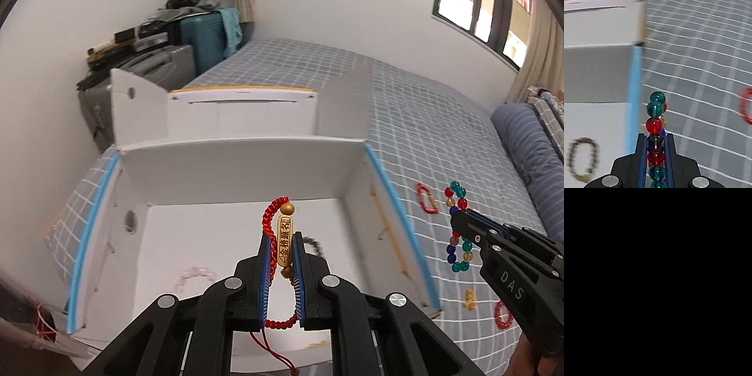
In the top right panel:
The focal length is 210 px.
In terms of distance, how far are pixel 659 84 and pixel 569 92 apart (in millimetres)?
158

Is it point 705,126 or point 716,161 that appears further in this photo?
point 705,126

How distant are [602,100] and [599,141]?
7.3 centimetres

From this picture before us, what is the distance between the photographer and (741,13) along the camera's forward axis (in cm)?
57.6

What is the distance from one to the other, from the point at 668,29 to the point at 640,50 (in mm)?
276

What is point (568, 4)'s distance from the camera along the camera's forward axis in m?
0.448

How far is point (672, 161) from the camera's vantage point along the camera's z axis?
9.2 cm

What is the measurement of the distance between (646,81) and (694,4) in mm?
361

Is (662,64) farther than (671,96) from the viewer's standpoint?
Yes

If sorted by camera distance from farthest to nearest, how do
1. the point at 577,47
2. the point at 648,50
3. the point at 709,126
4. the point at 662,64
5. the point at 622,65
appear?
the point at 648,50
the point at 662,64
the point at 709,126
the point at 622,65
the point at 577,47

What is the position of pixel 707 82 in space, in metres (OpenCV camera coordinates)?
(0.089, -0.021, 0.376)

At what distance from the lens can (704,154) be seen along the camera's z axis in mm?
286

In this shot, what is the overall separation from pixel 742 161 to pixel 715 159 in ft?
0.131

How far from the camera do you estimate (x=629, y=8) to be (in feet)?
1.508

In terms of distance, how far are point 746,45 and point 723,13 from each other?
0.549ft

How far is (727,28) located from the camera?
20.19 inches

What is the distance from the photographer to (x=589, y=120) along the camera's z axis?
32.8 centimetres

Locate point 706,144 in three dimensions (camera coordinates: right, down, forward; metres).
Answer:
(0.070, 0.074, 0.296)

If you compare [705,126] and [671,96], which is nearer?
[705,126]

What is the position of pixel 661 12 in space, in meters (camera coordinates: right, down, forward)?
(0.011, -0.234, 0.574)

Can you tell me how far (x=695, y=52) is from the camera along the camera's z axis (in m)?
0.438

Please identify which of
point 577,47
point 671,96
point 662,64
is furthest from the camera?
point 662,64

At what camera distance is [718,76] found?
38.6 centimetres
